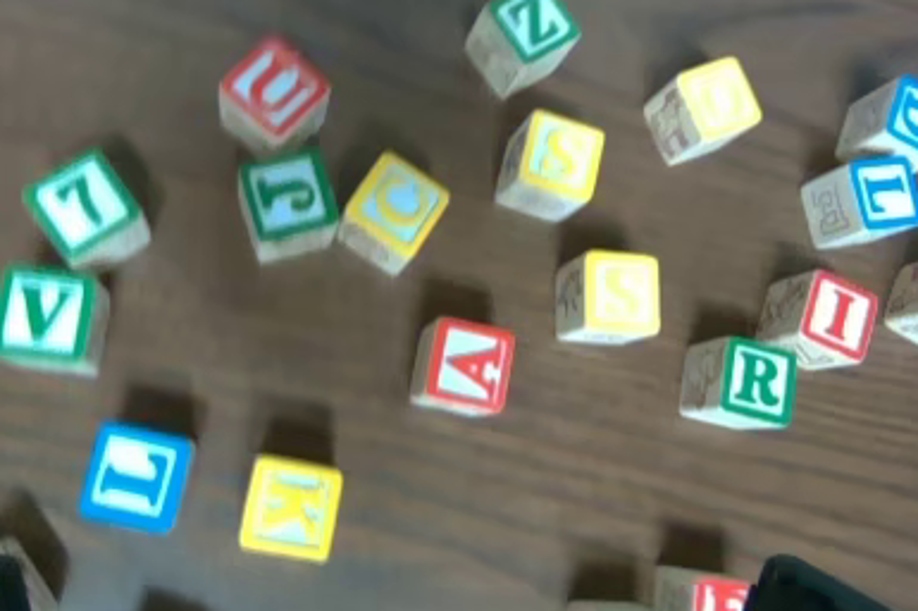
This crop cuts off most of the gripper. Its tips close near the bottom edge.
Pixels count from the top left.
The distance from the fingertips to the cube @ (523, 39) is 25.9 cm.
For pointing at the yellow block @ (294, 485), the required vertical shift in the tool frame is down.
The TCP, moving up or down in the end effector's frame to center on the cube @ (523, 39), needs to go 4.0 cm up.
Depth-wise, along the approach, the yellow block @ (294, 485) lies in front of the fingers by 14.0 cm.
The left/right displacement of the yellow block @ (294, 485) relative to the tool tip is 2.9 cm to the left.
